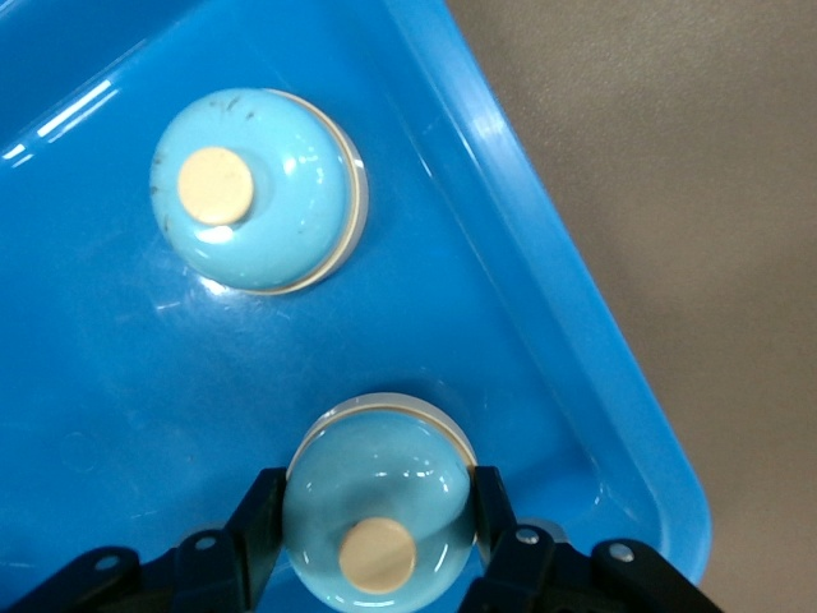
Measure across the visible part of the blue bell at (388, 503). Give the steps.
Real size ≈ 5.2 cm
Opposite edges: (284, 503), (470, 503)
Size in the image = 470 - 284 = 186 px
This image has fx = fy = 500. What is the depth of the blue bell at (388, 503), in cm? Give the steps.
Distance from the camera = focal length × real size / size in the image = 500 × 5.2 / 186 = 14.0 cm
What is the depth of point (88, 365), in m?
0.19
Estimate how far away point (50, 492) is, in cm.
19.7
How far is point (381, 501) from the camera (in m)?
0.13
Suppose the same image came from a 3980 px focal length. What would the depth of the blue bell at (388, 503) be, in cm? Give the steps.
Distance from the camera = focal length × real size / size in the image = 3980 × 5.2 / 186 = 111.3 cm
